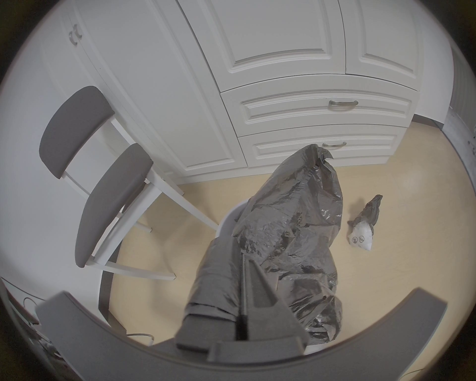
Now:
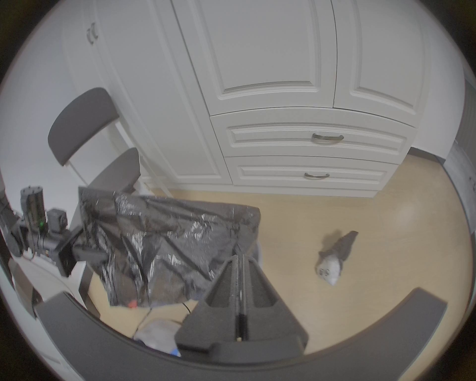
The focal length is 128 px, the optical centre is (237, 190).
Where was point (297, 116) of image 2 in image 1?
[312, 84]
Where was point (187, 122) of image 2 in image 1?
[193, 103]
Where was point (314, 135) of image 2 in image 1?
[330, 102]
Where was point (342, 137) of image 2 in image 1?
[356, 102]
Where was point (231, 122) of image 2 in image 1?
[244, 96]
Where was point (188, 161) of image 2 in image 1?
[197, 149]
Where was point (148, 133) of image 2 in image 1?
[149, 125]
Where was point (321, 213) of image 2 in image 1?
[342, 183]
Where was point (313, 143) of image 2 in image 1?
[330, 111]
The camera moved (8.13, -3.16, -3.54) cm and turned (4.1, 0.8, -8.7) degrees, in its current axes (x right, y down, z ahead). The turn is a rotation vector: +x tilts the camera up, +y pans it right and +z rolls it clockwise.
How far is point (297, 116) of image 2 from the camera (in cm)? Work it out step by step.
In image 1: (312, 84)
Lens distortion: too large to triangulate
Depth by eye ≈ 33.8 cm
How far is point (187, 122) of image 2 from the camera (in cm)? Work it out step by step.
In image 1: (193, 103)
Lens distortion: too large to triangulate
Depth by eye ≈ 43.5 cm
